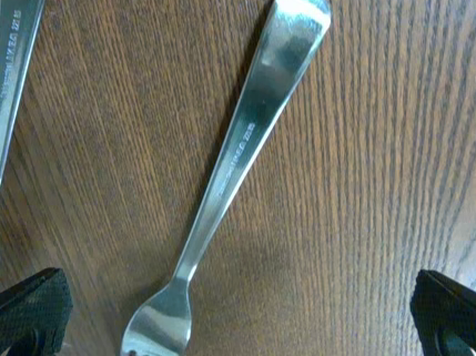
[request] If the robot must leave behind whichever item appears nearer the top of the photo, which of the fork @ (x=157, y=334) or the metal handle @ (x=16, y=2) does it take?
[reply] The fork
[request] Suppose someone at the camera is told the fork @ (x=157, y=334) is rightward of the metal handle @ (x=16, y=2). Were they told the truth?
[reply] Yes
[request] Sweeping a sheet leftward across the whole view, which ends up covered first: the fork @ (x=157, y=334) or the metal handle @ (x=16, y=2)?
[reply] The fork
